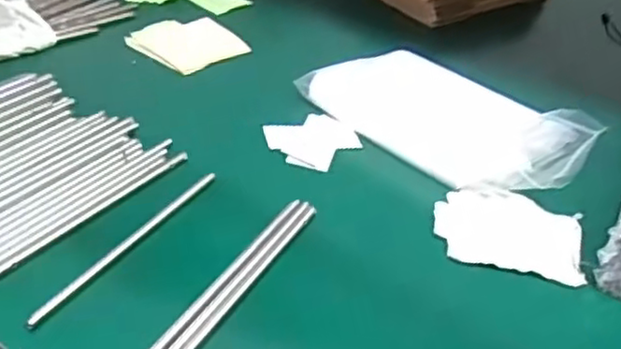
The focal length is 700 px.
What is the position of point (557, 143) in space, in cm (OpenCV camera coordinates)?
(25.5, -3.2, 73.0)

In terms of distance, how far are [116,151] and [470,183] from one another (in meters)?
0.337

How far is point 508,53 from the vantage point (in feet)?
3.466

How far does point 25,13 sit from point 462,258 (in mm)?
543

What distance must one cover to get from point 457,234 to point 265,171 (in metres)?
0.182

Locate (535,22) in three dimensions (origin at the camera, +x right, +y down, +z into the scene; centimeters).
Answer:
(33.9, -22.9, 106.6)

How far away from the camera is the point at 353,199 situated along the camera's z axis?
0.633 meters

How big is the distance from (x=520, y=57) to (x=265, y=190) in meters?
0.575

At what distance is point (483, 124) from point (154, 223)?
0.355 meters

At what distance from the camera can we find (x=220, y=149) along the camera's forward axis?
654 mm

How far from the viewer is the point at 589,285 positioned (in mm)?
589

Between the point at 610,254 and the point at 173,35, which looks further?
the point at 173,35

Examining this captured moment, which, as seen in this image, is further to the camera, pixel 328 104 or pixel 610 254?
pixel 328 104

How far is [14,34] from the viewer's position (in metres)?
0.749

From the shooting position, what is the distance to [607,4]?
104.0 cm

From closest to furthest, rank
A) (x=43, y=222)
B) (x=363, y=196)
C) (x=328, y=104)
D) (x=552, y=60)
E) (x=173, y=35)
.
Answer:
1. (x=43, y=222)
2. (x=363, y=196)
3. (x=328, y=104)
4. (x=173, y=35)
5. (x=552, y=60)

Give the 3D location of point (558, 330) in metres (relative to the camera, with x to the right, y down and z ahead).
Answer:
(0.198, 0.125, 0.565)

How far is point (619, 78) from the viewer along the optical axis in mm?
943

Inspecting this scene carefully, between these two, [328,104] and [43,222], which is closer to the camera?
[43,222]

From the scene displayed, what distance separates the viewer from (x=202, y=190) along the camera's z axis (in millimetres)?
610

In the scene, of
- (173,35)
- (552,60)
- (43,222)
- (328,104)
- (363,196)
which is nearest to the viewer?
(43,222)

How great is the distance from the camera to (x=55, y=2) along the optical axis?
842 mm

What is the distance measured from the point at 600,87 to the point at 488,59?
173mm
